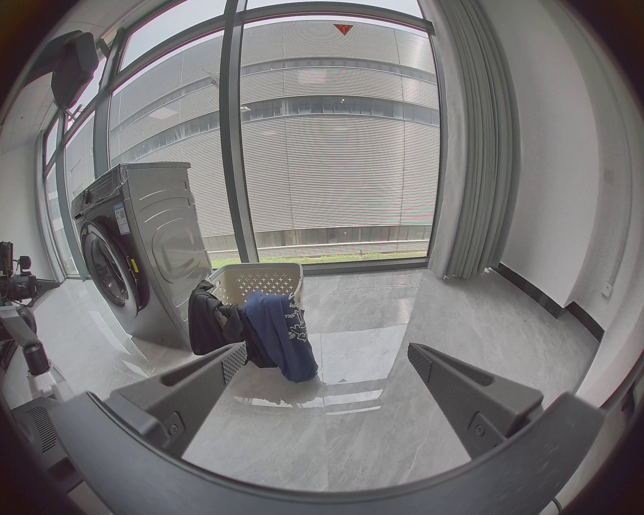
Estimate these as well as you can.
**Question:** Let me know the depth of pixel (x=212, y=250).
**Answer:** 1269 millimetres

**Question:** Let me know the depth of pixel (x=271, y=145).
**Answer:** 1000 millimetres

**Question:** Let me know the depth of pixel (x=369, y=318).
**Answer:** 874 millimetres

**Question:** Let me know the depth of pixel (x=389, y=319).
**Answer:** 860 millimetres

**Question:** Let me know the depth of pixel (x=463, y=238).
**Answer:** 998 millimetres

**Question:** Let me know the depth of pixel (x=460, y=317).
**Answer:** 799 millimetres

